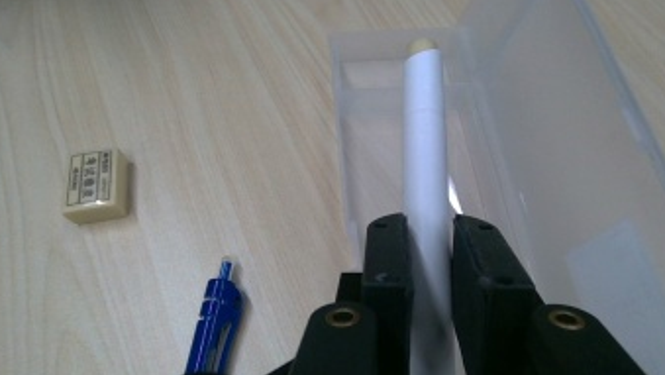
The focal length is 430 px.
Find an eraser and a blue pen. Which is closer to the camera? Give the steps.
Eraser: at (99, 169), depth ≈ 19.4 cm
Blue pen: at (220, 313), depth ≈ 17.2 cm
Compare the depths: 17.2 < 19.4
Closer to the camera: blue pen
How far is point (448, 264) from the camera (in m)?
0.088
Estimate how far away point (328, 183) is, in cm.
21.3
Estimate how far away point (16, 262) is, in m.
0.186
